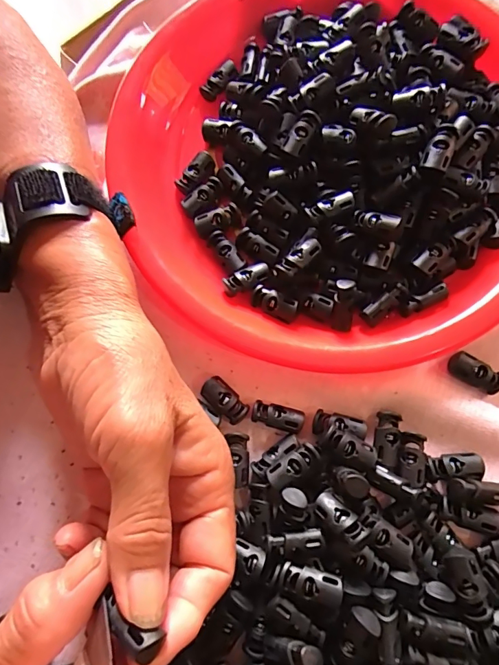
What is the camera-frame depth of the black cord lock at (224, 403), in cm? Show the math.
Edges: (203, 383), (241, 421)
True size across the view ≈ 2.9 cm
Size in the image = √((241 - 203)² + (421 - 383)²) = 54 px
Focal length ≈ 430 px
Depth = focal length · true size / size in the image = 430 · 2.9 / 54 = 23.1 cm
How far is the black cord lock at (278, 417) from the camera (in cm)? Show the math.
Edges: (252, 408), (303, 425)
True size across the view ≈ 2.8 cm
Size in the image = √((303 - 252)² + (425 - 408)²) = 54 px
Depth = focal length · true size / size in the image = 430 · 2.8 / 54 = 22.3 cm
